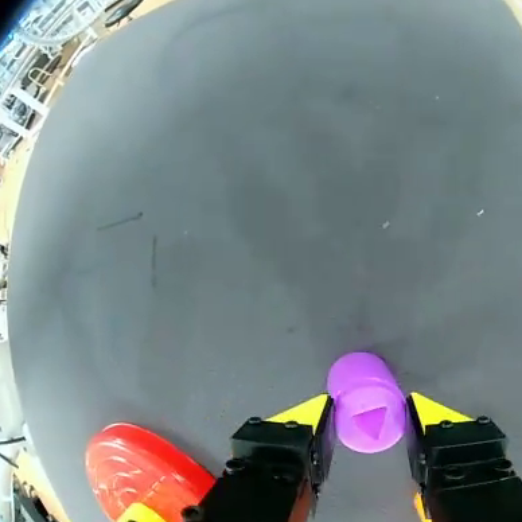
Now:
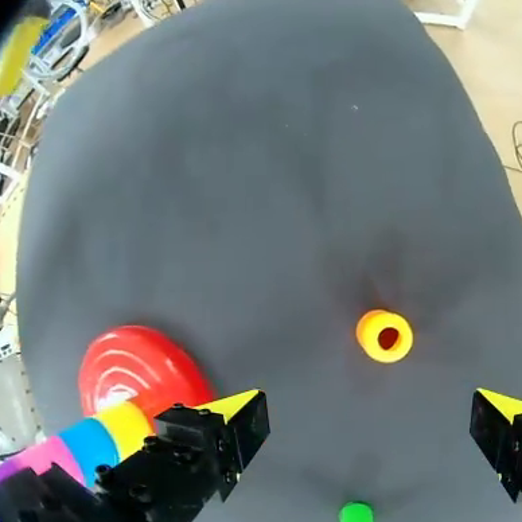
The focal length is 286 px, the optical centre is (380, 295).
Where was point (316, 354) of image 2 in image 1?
[369, 515]
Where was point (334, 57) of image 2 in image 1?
[456, 109]
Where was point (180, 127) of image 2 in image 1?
[209, 164]
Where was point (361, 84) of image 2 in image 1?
[490, 172]
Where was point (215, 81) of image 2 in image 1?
[272, 95]
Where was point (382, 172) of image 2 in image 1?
[495, 333]
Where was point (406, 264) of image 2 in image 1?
hidden
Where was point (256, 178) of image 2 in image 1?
[323, 304]
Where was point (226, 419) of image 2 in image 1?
on the gripper
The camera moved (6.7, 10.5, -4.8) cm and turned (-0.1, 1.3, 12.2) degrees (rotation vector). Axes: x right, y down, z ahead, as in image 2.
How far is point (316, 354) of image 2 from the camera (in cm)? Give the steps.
Match in image 1: (369, 515)
Lens distortion: too large to triangulate
Depth ≈ 20.0 cm
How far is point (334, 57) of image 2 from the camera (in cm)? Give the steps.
Match in image 1: (456, 109)
Lens distortion: too large to triangulate
Depth ≈ 20.9 cm
